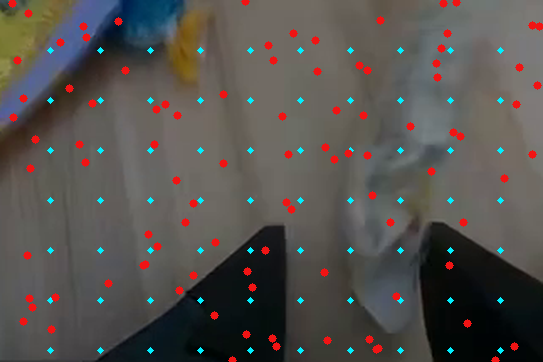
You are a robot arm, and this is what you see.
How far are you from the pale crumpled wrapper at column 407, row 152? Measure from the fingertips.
26 mm
